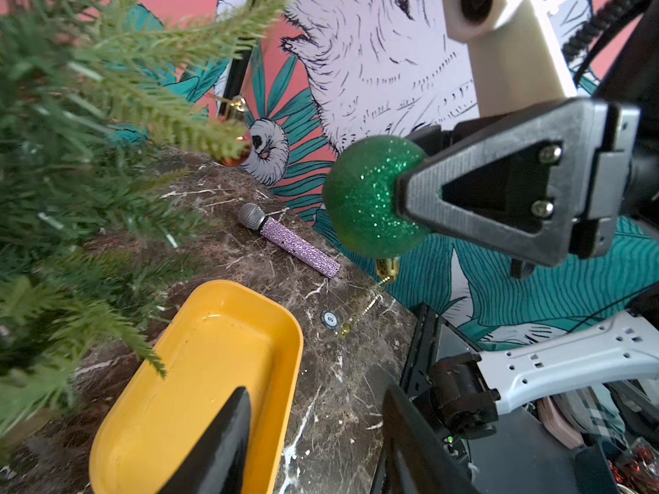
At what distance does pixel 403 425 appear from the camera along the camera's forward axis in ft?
0.251

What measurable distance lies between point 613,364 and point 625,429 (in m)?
0.623

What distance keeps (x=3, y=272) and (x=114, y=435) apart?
236mm

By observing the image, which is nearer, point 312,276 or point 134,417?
point 134,417

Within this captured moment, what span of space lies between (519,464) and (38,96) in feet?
2.434

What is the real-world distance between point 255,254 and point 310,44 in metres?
0.470

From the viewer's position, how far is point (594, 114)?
107 millimetres

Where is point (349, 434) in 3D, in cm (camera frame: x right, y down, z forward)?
(2.7, 25.1, 40.9)

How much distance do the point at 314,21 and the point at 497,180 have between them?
66.6 cm

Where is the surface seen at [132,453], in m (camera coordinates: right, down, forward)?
(-0.197, 0.192, 0.273)

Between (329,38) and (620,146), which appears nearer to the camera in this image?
(620,146)

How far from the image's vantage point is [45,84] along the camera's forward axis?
78mm

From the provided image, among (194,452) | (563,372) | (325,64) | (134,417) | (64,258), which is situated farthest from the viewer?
(325,64)

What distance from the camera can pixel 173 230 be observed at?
0.166m

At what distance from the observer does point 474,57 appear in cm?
15.6

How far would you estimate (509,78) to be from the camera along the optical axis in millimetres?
143

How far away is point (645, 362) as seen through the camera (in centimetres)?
32.7

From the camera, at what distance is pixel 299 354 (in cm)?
37.6

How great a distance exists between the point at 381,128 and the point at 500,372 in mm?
487

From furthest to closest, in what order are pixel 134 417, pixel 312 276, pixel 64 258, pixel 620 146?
pixel 312 276 > pixel 134 417 > pixel 64 258 > pixel 620 146

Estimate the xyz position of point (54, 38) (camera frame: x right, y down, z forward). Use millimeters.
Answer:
(-79, -56, 75)

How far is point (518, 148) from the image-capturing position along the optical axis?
0.108 m
